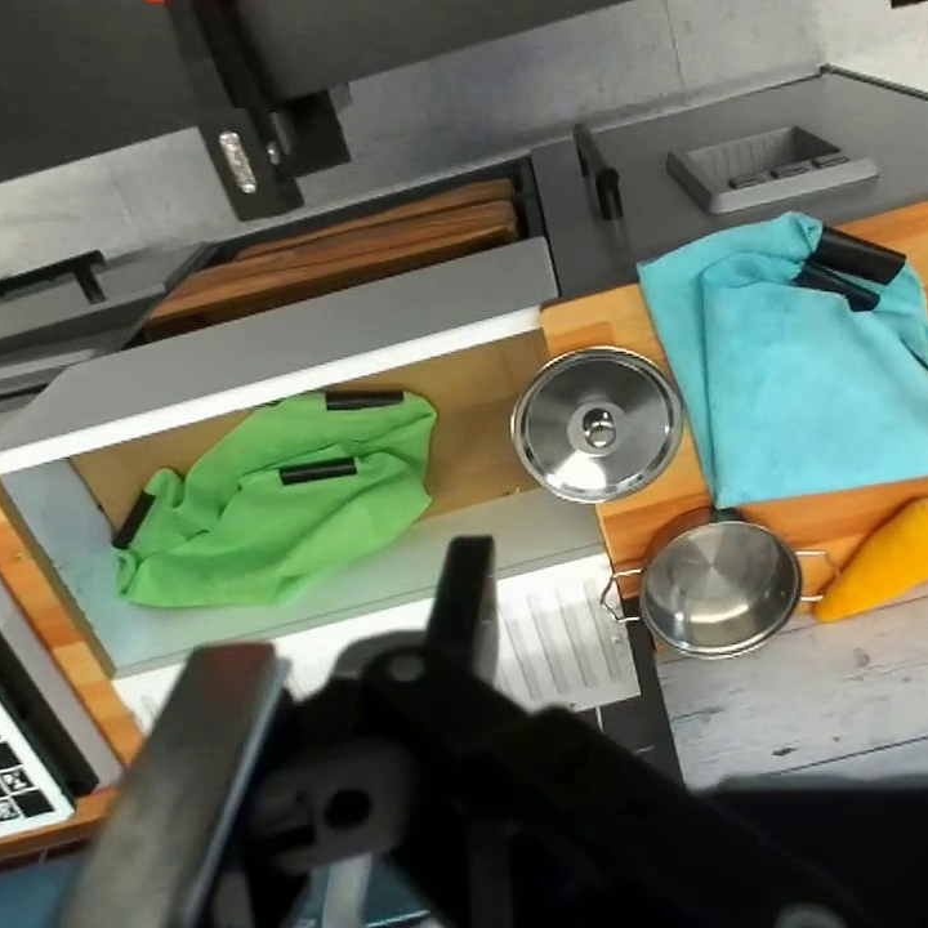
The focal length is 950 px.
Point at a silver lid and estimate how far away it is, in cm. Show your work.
Position in the image: (598, 407)
Endpoints: (539, 483), (655, 367)
Apparent size = √((655 - 539)² + (483 - 367)²) = 164 px
Physical size ≈ 9.7 cm
Depth = focal length × physical size / apparent size = 950 × 9.7 / 164 = 56.2 cm
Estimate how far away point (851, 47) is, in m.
0.987
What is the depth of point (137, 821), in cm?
8.5
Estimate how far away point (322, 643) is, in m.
0.606
